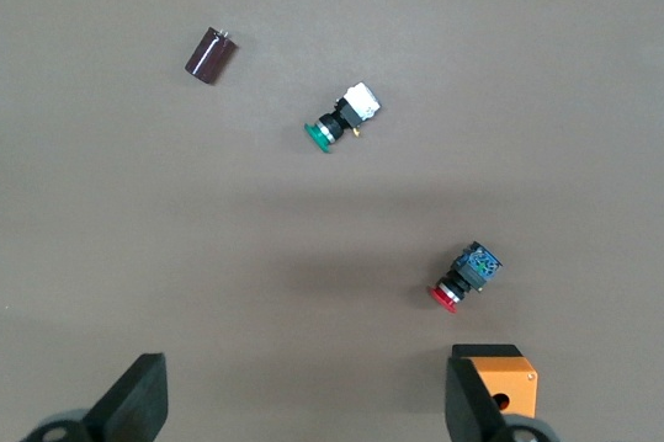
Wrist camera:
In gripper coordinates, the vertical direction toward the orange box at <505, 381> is down.
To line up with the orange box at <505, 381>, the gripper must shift right.
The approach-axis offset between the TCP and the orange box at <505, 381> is 32 centimeters.
